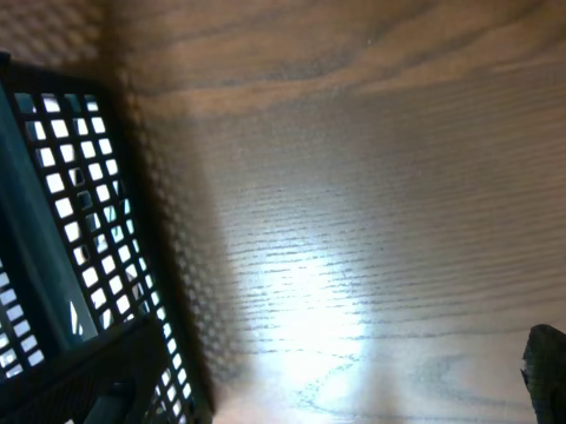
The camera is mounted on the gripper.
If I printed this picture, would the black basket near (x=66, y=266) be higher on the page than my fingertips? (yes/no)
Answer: Yes.
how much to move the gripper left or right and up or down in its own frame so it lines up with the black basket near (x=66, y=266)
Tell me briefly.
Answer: Move the gripper 0.127 metres left and 0.025 metres down.
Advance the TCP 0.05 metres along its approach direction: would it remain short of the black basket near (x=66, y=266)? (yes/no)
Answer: yes
